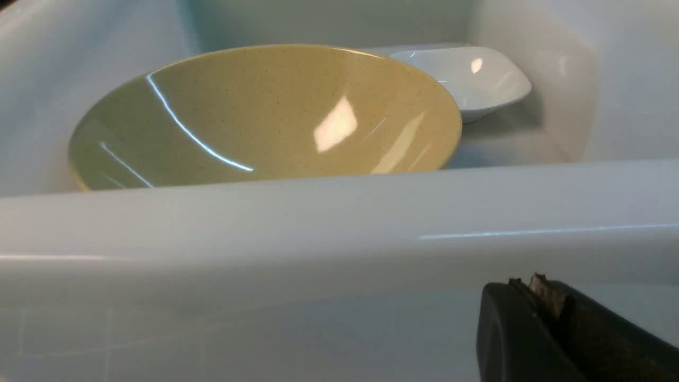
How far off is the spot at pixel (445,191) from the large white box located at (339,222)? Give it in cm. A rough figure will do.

3 cm

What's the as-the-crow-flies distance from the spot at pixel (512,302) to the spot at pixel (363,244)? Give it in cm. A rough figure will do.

That's roughly 4 cm.

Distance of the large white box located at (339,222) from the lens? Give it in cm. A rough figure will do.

About 13 cm.

